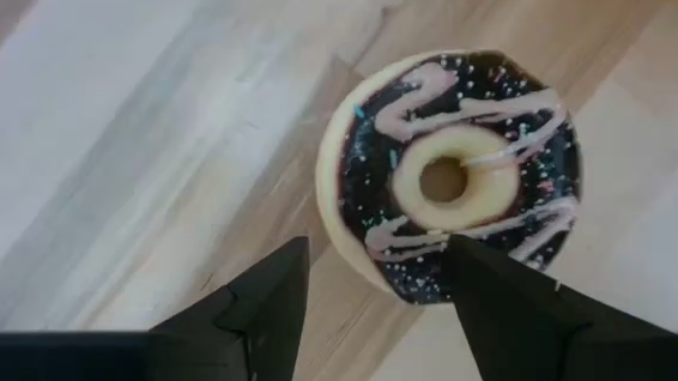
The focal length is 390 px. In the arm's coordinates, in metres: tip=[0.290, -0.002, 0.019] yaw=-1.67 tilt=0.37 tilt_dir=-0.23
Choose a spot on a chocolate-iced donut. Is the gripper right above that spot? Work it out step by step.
Chocolate-iced donut: pixel (447, 187)
Spot straight below the gripper: (383, 251)
Error right in the picture ≈ 0.021 m
Error up in the picture ≈ 0.018 m
Picture right, in the arm's axes = (cos(yaw), sin(yaw)) = (cos(-1.67), sin(-1.67)) = (-0.099, -0.995)
Picture up, in the arm's axes = (-sin(yaw), cos(yaw)) = (0.995, -0.099)
Move = error right × picture right + error up × picture up = 0.021 × (-0.099, -0.995) + 0.018 × (0.995, -0.099) = (0.016, -0.023) m
Goal = tip + move = (0.290, -0.002) + (0.016, -0.023) = (0.306, -0.025) m
Length of the move = √(0.016² + (-0.023)²) = 0.028 m
Lined up (within 0.02 m)? 0.028 ≥ 0.02, so no
